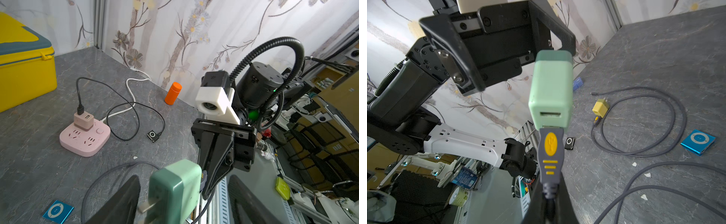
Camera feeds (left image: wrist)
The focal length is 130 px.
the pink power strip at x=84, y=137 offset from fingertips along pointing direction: 219 mm.
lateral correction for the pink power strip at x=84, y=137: Left.
